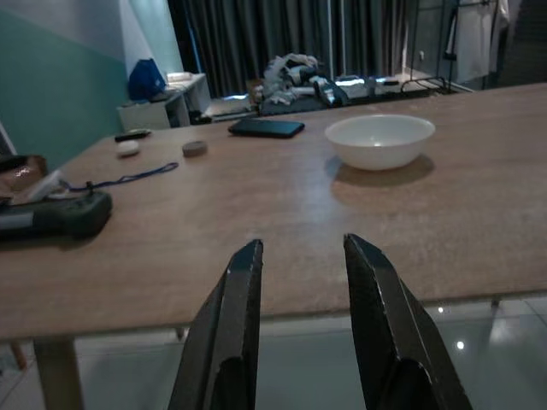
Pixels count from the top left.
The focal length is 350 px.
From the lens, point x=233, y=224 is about 401 millimetres away.
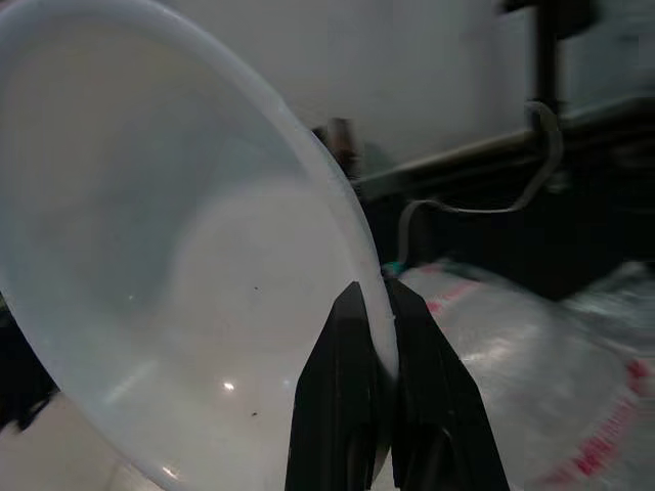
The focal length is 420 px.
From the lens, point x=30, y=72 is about 100 millimetres away.
